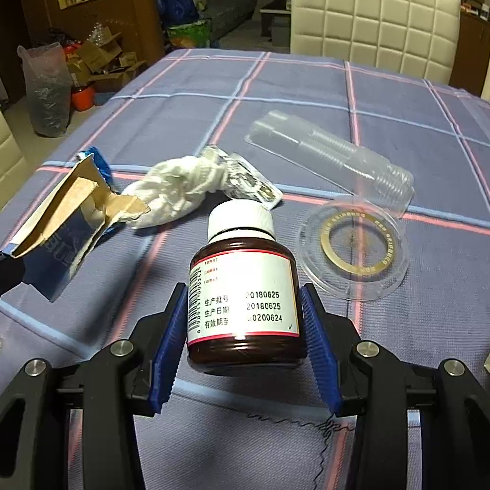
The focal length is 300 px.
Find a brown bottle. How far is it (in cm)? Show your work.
Pixel: (244, 283)
Edges: (189, 292), (298, 280)
Apparent span = sqrt((298 - 189)^2 + (292 - 280)^2) = 110 px
Actual span: about 3.9 cm
Distance from the camera = focal length * actual span / apparent span = 300 * 3.9 / 110 = 10.6 cm
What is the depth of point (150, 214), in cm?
21.7
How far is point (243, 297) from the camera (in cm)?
9.4
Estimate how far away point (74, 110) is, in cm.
206.4
